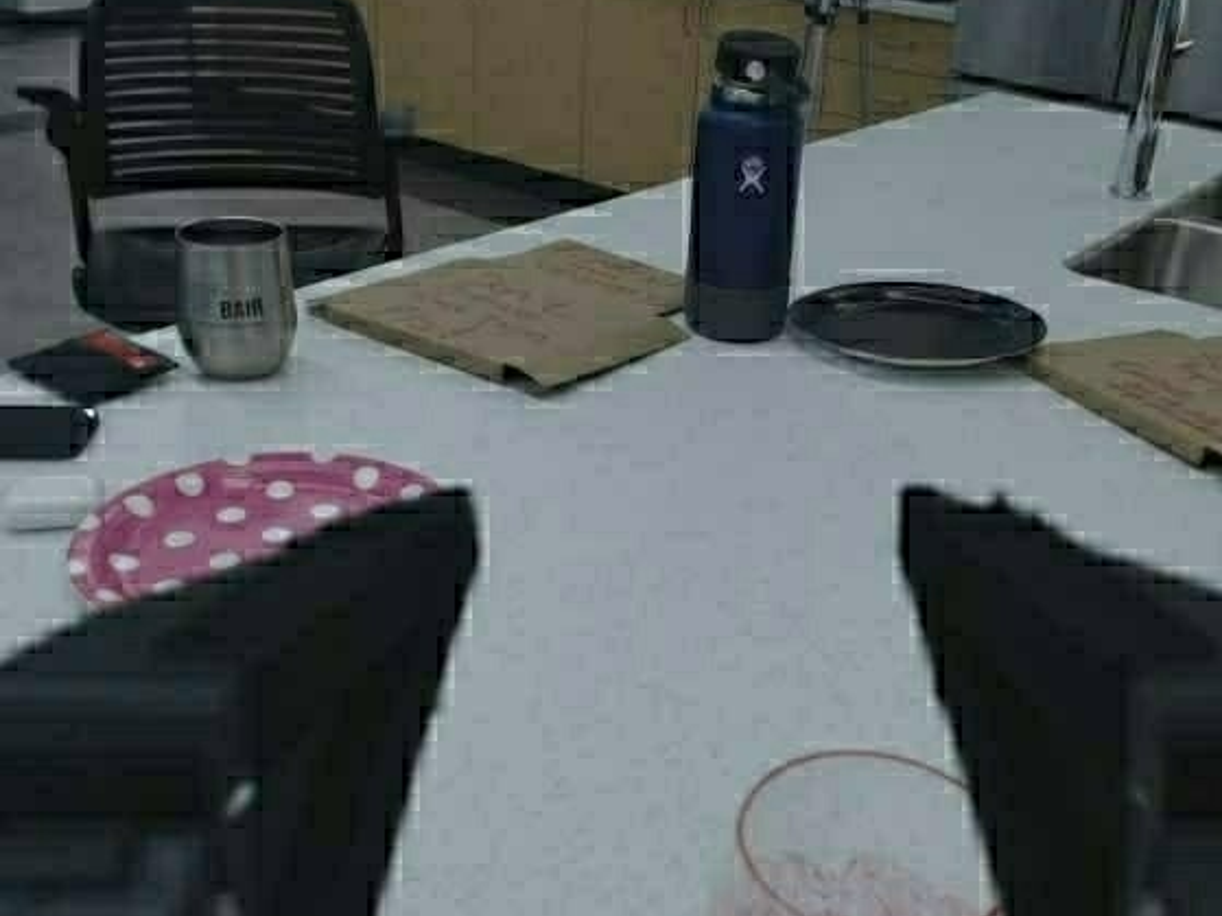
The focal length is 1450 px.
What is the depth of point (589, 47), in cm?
400.4
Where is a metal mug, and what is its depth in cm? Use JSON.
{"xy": [235, 261], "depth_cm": 99.3}
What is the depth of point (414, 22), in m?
4.295
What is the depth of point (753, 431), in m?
1.012
